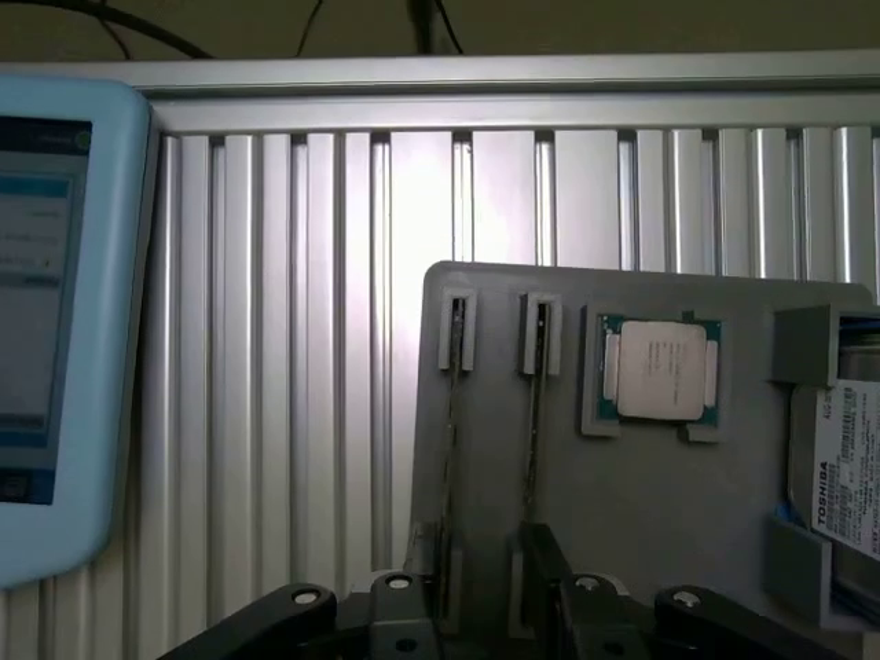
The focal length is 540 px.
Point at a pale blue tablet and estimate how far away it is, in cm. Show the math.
Location: (54, 318)
Edge pixels: (78, 80), (78, 563)
Apparent size = 563 − 80 = 483 px
Real size ≈ 20.7 cm
Distance from the camera = focal length × real size ÷ apparent size = 540 × 20.7 ÷ 483 = 23.1 cm
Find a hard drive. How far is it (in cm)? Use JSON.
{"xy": [839, 468], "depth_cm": 20.6}
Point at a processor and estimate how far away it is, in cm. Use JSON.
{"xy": [657, 367], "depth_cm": 23.4}
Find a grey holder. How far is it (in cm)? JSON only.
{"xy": [660, 524], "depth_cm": 24.5}
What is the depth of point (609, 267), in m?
0.26
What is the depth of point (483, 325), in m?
0.25
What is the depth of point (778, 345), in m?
0.24
